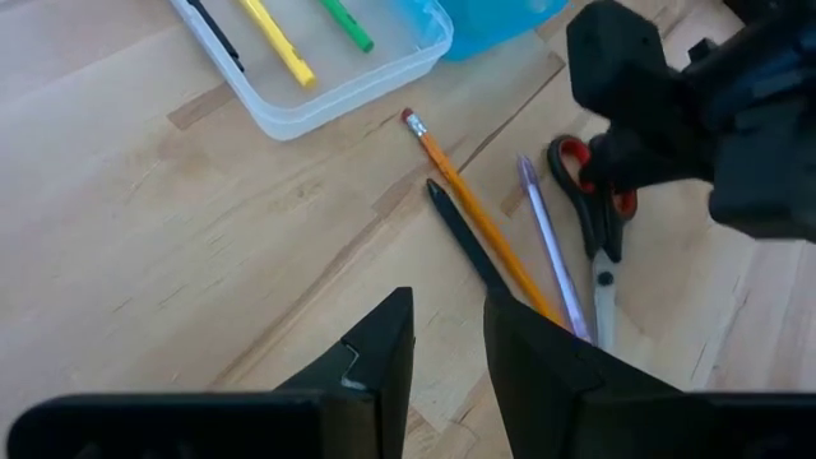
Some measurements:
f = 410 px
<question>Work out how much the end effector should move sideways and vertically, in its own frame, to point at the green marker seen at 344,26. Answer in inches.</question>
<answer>The gripper should go 2.2in to the left and 3.6in up.</answer>
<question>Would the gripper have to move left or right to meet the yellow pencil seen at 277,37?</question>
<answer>Left, as far as I can tell.</answer>
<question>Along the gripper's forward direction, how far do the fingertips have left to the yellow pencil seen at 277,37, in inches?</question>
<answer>7.1in from the fingertips.</answer>
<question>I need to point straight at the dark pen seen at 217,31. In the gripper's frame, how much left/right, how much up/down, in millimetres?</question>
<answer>To center the dark pen seen at 217,31 on the tool axis, the gripper moves 127mm to the left and 86mm up.</answer>
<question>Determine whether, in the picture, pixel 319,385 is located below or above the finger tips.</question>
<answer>Pixel 319,385 appears below the finger tips in the picture.</answer>
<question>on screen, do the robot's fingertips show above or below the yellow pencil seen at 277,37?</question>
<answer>The robot's fingertips appear below the yellow pencil seen at 277,37 in the picture.</answer>
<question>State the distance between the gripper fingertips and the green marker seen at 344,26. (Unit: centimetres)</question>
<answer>Roughly 23.5cm.</answer>
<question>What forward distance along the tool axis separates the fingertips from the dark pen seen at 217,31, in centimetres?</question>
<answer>Roughly 17.5cm ahead of the tips.</answer>
